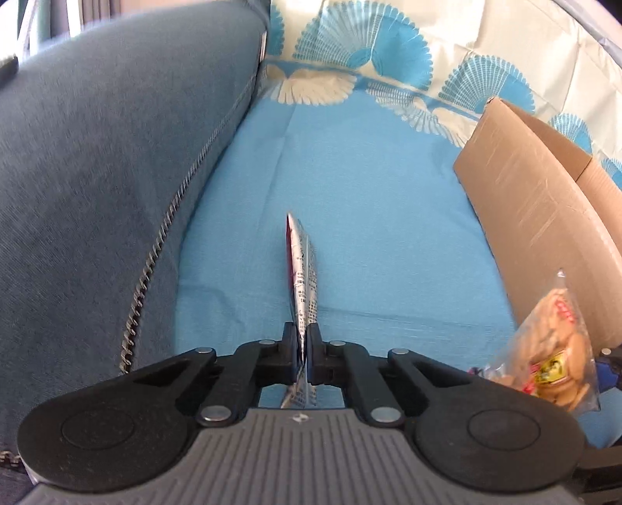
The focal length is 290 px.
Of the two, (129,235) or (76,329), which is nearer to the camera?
(76,329)

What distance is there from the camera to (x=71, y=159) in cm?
8.7

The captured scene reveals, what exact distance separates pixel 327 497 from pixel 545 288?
26.2cm

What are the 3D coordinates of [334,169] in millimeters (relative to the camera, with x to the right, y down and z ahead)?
(36, -101, 310)

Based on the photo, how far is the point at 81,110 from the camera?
0.091 m

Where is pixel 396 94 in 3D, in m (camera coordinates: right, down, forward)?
(0.183, -0.323, 0.474)

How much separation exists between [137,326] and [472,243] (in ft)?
1.034

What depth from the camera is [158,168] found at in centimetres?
16.1

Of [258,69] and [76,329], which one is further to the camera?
[258,69]

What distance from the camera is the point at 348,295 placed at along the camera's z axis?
0.705ft

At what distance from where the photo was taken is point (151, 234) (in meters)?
0.164

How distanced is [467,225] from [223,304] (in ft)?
0.903

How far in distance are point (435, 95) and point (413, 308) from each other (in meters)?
0.480

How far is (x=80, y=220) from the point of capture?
97mm

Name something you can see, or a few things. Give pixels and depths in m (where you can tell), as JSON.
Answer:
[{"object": "cookie bag", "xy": [552, 350]}, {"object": "thin silver snack packet", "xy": [303, 272], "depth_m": 0.174}, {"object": "cardboard box", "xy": [537, 218], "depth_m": 0.204}]

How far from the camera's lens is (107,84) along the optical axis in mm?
105

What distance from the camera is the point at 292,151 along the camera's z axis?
0.323 meters

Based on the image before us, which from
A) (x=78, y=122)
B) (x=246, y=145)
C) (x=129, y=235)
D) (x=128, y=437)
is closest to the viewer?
(x=128, y=437)
